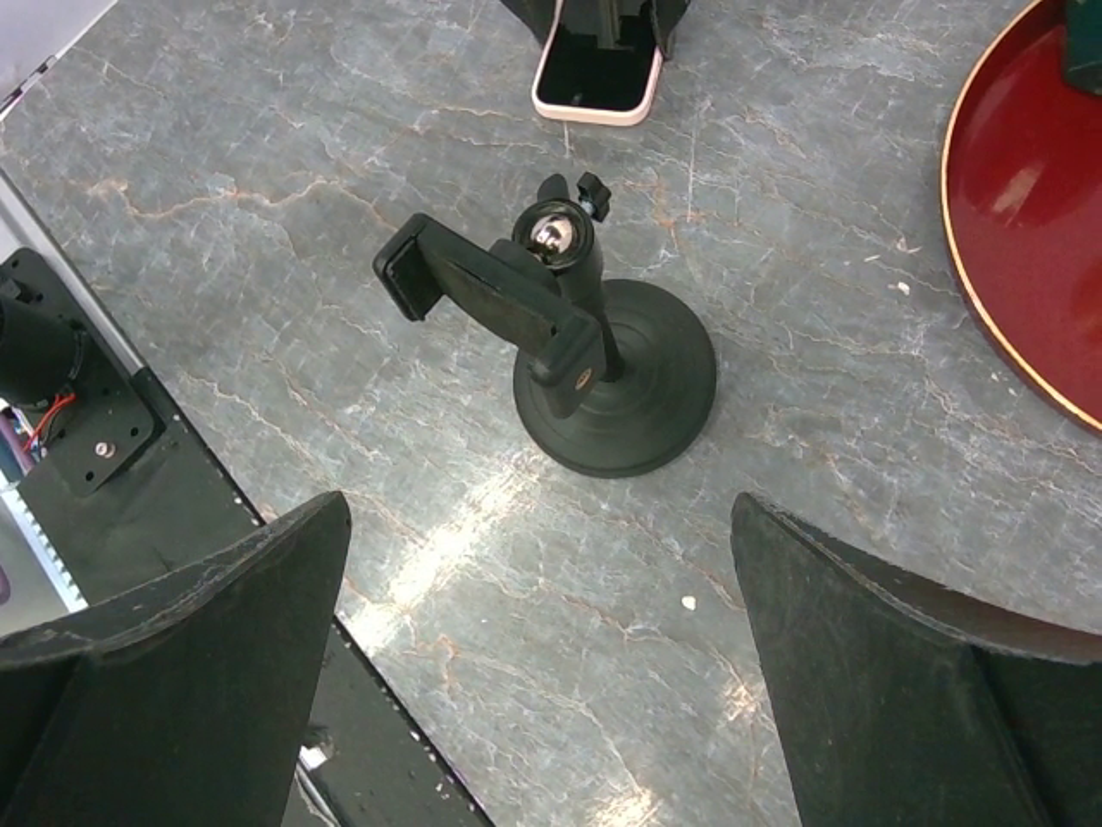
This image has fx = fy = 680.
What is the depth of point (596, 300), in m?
0.245
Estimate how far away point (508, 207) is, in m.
0.421
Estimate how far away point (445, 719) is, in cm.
35.7
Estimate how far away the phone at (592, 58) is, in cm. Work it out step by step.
True size ≈ 7.5 cm
Edges: (543, 53), (659, 67)
Size in the image = √((659 - 543)² + (67 - 53)²) = 117 px
Distance from the camera = focal length × true size / size in the image = 680 × 7.5 / 117 = 43.6 cm
